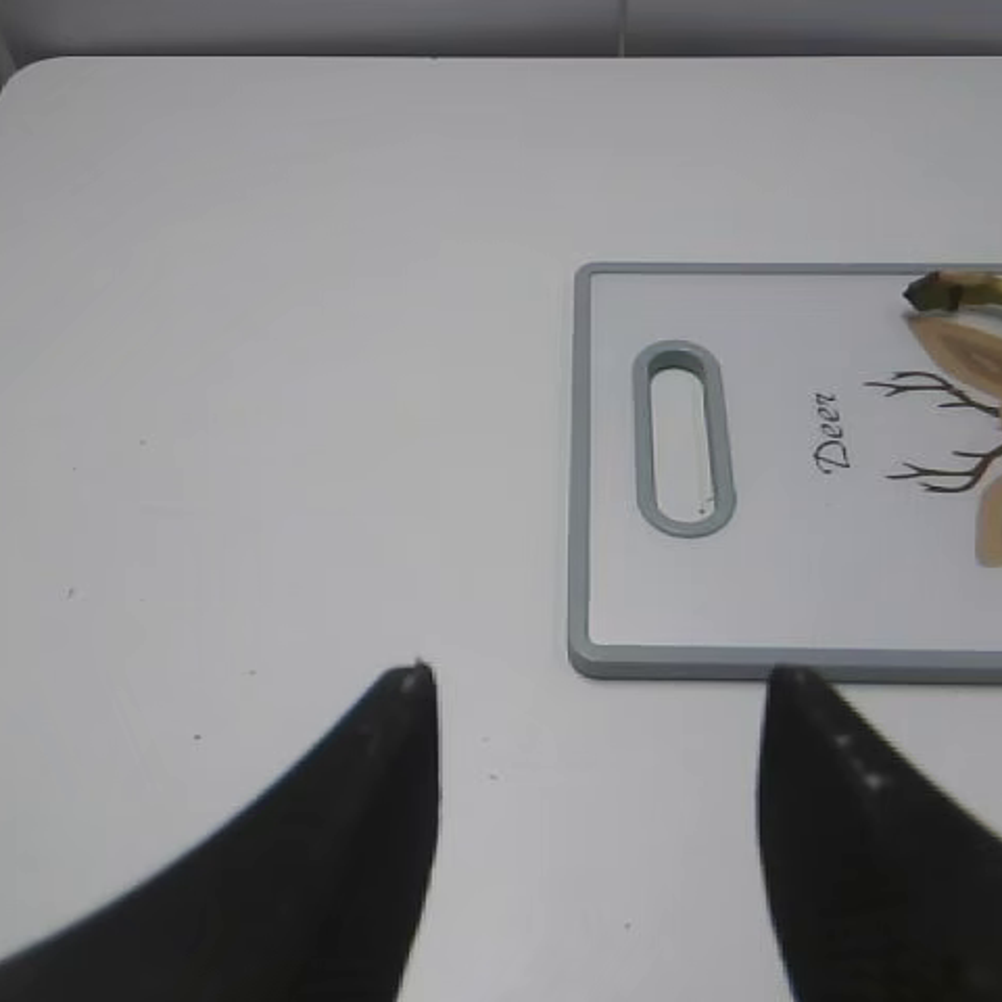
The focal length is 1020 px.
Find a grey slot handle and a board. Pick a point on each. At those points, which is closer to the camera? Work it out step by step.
Grey slot handle: at (660, 355), depth: about 47.3 cm
Board: at (877, 537), depth: about 40.7 cm
Depths: 40.7 < 47.3
Closer to the camera: board
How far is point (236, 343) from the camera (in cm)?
48.8
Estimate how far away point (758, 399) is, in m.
0.455
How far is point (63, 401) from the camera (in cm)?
46.3
